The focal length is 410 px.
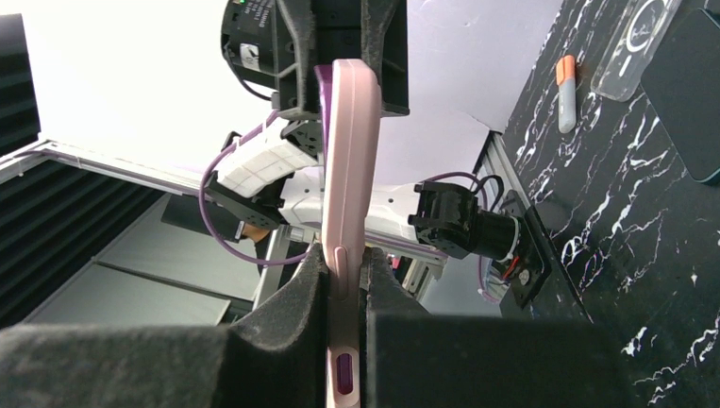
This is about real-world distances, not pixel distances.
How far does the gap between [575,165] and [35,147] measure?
1.033 metres

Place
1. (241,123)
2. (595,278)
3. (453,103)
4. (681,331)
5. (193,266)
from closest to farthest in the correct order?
(681,331), (595,278), (453,103), (241,123), (193,266)

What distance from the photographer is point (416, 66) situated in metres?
0.745

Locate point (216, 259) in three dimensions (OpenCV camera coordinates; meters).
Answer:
(-1.188, 0.458, 3.423)

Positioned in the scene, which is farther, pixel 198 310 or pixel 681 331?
pixel 198 310

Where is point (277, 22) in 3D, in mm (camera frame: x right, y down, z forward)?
(-46, -101, 229)

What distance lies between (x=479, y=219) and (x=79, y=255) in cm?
354.4

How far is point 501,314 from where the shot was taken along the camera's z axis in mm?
543

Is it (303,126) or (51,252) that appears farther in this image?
(51,252)

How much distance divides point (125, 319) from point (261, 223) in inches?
119.62

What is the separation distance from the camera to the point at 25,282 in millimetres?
2800

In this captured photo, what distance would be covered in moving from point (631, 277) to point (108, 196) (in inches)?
150.20

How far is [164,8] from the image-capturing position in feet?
2.434

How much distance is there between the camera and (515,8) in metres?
0.677

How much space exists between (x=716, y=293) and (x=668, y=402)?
0.079 meters

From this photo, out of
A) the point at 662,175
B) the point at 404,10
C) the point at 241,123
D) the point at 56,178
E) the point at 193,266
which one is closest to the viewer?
the point at 404,10

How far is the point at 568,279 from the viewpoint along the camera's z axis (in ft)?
1.358

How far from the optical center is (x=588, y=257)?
0.389 m

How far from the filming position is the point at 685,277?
273mm

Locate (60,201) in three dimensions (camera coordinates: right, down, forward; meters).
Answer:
(-2.129, -0.017, 2.946)

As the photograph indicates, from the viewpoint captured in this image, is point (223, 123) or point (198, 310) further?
point (198, 310)

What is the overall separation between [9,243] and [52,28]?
8.324ft

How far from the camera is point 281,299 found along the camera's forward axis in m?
0.092
